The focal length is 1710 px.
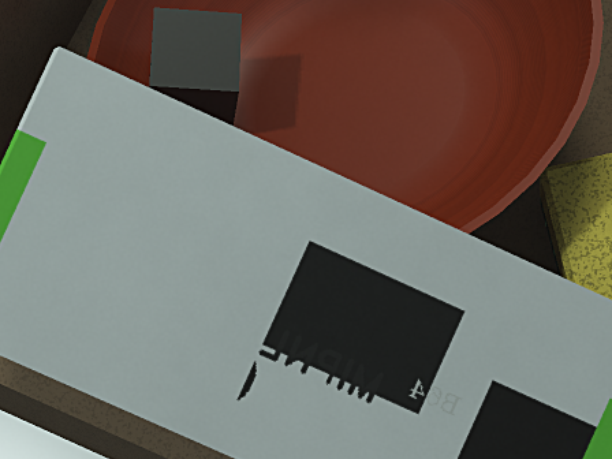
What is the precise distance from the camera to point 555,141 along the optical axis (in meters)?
0.499

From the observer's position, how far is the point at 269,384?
1.058 ft

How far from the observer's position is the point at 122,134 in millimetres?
318

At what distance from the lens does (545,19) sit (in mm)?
544
